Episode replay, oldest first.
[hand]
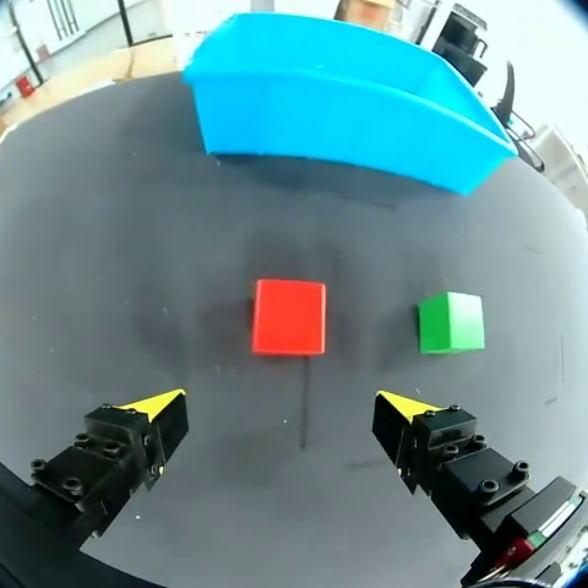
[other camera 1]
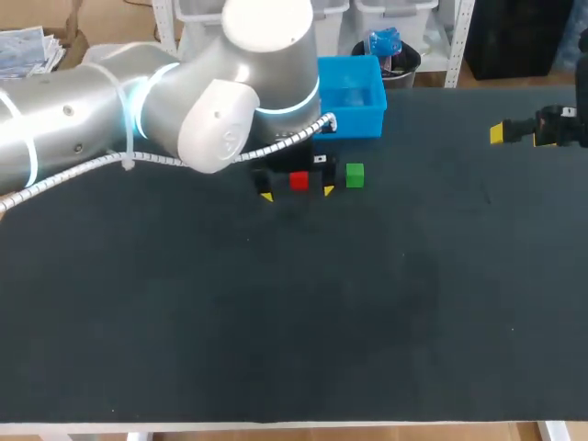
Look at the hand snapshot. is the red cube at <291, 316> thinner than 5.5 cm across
Yes.
